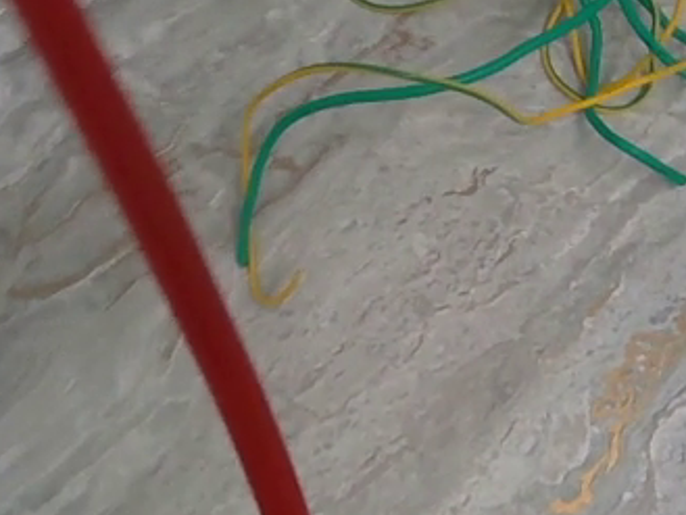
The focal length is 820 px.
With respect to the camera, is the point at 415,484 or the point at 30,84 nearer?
the point at 415,484

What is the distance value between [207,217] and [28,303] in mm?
56

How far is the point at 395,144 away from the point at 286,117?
0.03 metres

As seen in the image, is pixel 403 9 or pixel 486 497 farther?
pixel 403 9

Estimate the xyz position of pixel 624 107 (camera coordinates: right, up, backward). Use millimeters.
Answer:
(78, 42, -231)

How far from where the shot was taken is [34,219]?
23.6 centimetres

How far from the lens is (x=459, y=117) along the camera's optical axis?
236 mm

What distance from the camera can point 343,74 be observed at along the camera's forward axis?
24.1 centimetres

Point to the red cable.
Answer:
(124, 180)

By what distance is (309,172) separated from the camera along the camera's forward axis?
0.23 meters

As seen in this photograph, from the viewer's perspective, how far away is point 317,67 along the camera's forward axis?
0.794 feet

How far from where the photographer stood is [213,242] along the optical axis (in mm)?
231

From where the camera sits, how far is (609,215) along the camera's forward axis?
226 mm

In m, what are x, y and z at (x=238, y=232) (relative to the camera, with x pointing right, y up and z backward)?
(-0.029, 0.007, -0.230)

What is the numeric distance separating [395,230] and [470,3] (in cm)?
7.3

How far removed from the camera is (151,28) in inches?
9.80

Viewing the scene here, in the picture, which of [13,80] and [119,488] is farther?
[13,80]

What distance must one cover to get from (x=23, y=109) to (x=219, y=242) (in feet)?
0.24
